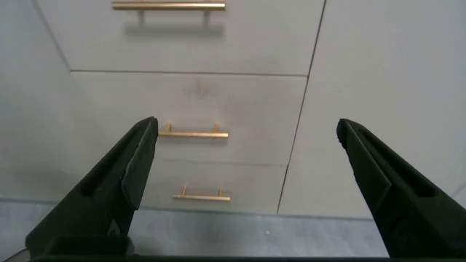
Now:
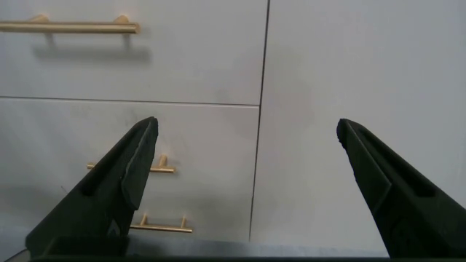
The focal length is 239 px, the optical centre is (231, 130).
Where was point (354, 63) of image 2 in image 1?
[389, 36]
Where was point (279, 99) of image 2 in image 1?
[323, 69]
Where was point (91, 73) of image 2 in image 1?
[170, 48]
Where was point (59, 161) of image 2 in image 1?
[121, 133]
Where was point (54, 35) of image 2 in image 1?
[146, 12]
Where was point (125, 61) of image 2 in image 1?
[201, 37]
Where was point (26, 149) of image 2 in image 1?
[95, 121]
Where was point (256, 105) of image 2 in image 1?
[305, 76]
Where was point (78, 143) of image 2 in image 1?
[143, 114]
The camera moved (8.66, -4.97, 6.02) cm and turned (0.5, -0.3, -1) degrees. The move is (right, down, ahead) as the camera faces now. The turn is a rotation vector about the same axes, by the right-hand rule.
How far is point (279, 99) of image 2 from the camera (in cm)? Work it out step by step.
Same point in image 1: (323, 69)
Lens distortion: small
Corrected for the turn = (323, 69) rotated by (-0.5, 0.3, 1) degrees = (325, 73)
Parallax in x = 325 - 279 = 46 px
Pixels from centre = 325 - 231 = 94 px
Depth = (focal length · move right - pixels from centre · move ahead) / parallax = (239 · 8.66 - 94 · 6.02) / 46 = (2069.74 - 565.88) / 46 = 1503.86 / 46 = 32.7 cm
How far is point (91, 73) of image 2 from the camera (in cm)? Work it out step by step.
Same point in image 1: (170, 48)
Lens distortion: small
Corrected for the turn = (170, 48) rotated by (-0.5, 0.3, 1) degrees = (173, 49)
Parallax in x = 173 - 91 = 82 px
Pixels from centre = 173 - 231 = -58 px
Depth = (focal length · move right - pixels from centre · move ahead) / parallax = (239 · 8.66 - (-58) · 6.02) / 82 = (2069.74 - (-349.16)) / 82 = 2418.9 / 82 = 29.5 cm
